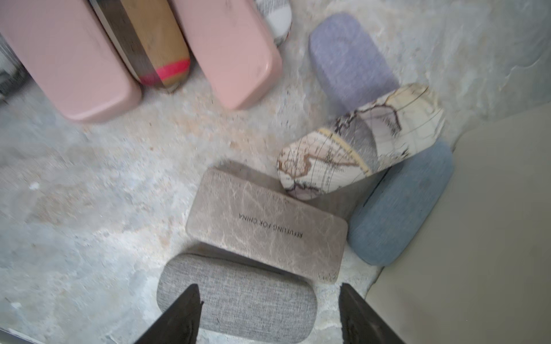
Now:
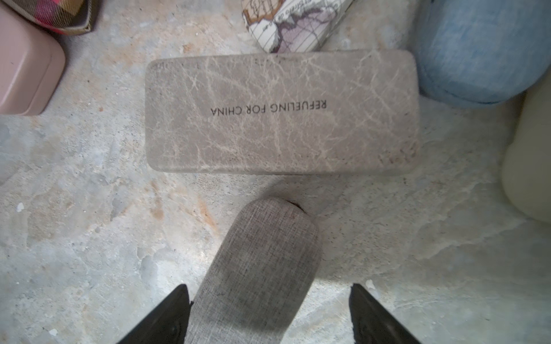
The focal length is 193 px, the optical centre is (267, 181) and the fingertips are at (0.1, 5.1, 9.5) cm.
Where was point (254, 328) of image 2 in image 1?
out of view
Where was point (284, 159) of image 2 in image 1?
[272, 258]
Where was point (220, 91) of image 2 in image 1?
[248, 205]
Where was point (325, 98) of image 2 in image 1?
[302, 232]
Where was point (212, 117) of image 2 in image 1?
[238, 219]
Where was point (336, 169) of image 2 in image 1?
[296, 273]
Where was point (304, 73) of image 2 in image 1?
[296, 214]
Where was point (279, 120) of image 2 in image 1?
[275, 235]
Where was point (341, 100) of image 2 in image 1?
[309, 237]
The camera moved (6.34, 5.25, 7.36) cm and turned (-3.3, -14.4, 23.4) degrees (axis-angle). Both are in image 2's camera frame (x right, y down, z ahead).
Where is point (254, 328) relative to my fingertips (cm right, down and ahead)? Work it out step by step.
In image 1: out of view, so can't triangulate
Depth by eye ≈ 10.4 cm
Right of the camera ≈ -0.6 cm
Down from the camera ≈ 7.3 cm
From the fingertips = (right, down, depth) - fingertips = (-0.6, 7.3, 10.4) - (0.1, 5.1, 9.5) = (-0.7, 2.2, 0.9) cm
Is that point where the fingertips would close? no
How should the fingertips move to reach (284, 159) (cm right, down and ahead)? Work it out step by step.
In image 1: (272, 258)
Lens distortion: small, but non-square pixels can throw off triangulation
Depth by eye ≈ 10.8 cm
Right of the camera = (x - centre x) × depth / focal length = (284 - 267) × 10.8 / 193 = 1.0 cm
Down from the camera = (y - centre y) × depth / focal length = (159 - 181) × 10.8 / 193 = -1.2 cm
From the fingertips = (right, down, depth) - fingertips = (1.0, -1.2, 10.8) - (0.1, 5.1, 9.5) = (0.9, -6.3, 1.3) cm
Is that point where the fingertips would close? no
